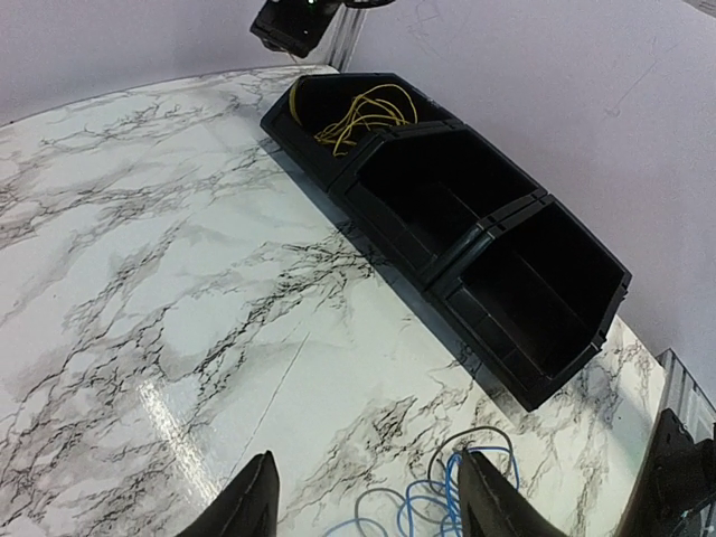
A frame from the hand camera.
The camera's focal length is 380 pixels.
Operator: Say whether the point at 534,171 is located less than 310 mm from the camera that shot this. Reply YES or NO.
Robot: NO.
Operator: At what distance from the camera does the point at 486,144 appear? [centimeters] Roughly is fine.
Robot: ~37 cm.
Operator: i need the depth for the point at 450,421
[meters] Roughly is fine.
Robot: ~0.25 m.
